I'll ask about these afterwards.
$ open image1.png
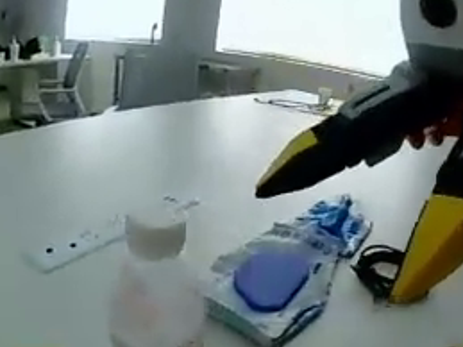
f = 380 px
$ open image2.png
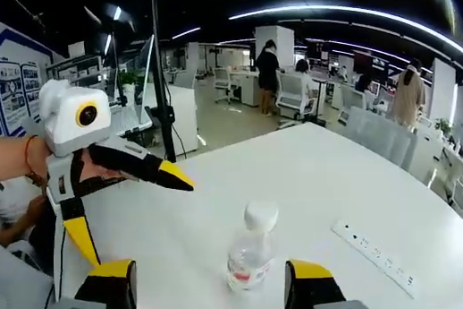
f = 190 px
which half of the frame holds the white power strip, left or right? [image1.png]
left
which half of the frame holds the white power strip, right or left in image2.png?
right
